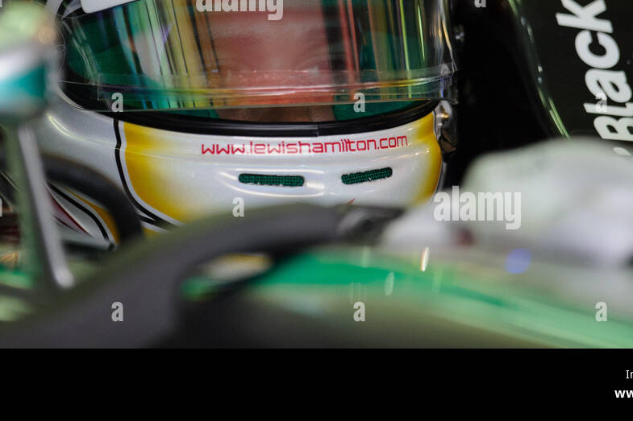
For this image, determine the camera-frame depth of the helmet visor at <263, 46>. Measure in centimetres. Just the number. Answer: 93.4
